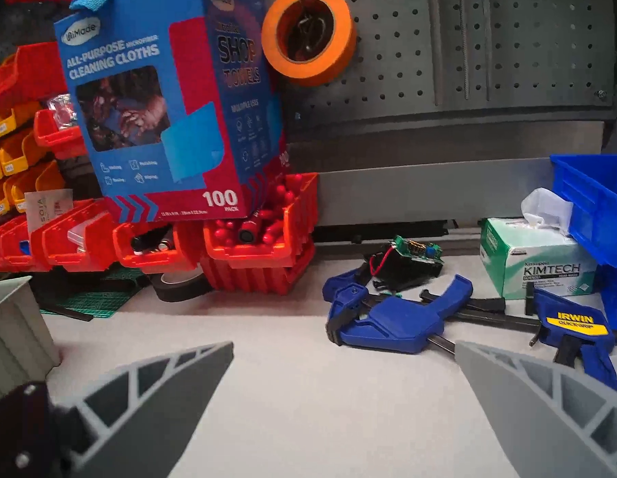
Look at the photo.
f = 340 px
The range from the camera to the point at [358, 376] is three hundred twenty-three millimetres.
The distance separating the Kimtech tissue box seen at [537, 262] and the point at [358, 376] is roughly two hundred fifty-two millimetres.
Between the point at [137, 141] and the point at [110, 300], the distance is three hundred forty-four millimetres.
Comparing how far the point at [110, 300] and the point at [282, 469] are from the camera, the nearer is the point at [282, 469].
Looking through the camera, the Kimtech tissue box seen at [537, 262] is about three hundred fifty-seven millimetres away.
